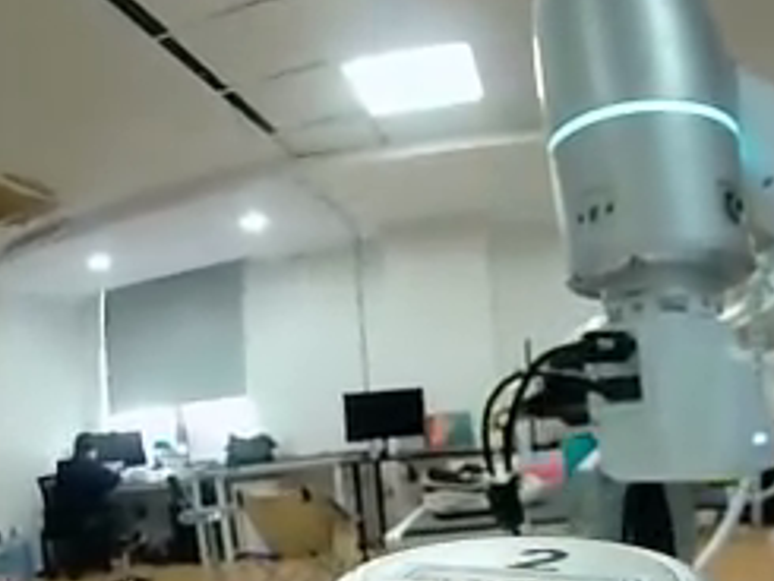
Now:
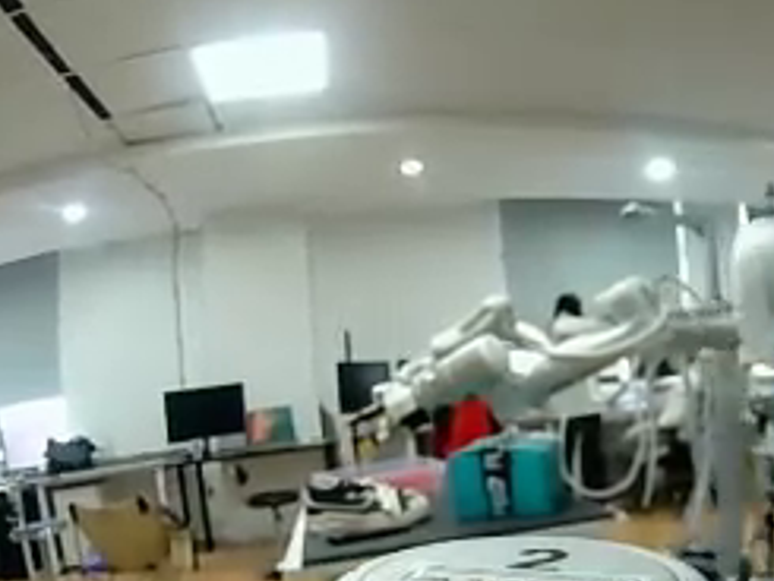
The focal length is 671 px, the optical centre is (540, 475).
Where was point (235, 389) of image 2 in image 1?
[414, 393]
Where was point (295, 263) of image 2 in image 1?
[476, 272]
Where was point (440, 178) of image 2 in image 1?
hidden
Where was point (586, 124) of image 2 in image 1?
hidden
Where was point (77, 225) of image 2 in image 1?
[256, 234]
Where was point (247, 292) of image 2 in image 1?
[428, 300]
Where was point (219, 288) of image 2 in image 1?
[400, 296]
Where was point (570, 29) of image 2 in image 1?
hidden
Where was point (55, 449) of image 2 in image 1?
[236, 444]
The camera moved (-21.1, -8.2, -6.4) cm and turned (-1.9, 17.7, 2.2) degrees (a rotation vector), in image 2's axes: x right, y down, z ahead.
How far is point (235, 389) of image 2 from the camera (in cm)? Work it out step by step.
Same point in image 1: (414, 393)
Lens distortion: too large to triangulate
Estimated depth ≈ 424.0 cm
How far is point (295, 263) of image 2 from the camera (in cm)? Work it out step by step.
Same point in image 1: (476, 272)
Lens distortion: too large to triangulate
Estimated depth ≈ 445.9 cm
